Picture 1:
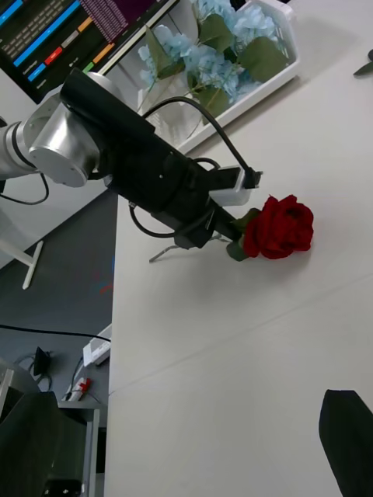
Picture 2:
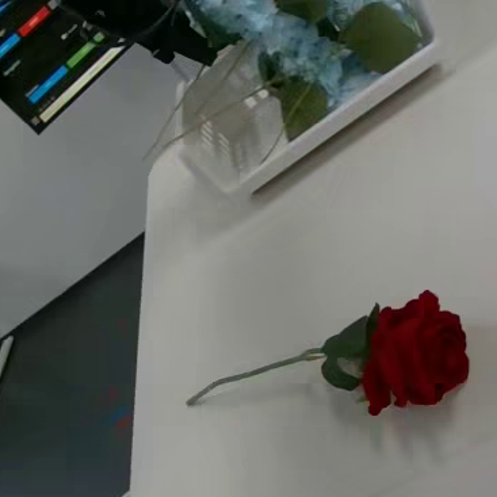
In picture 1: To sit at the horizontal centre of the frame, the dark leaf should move left.
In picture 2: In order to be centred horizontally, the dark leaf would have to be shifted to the left.
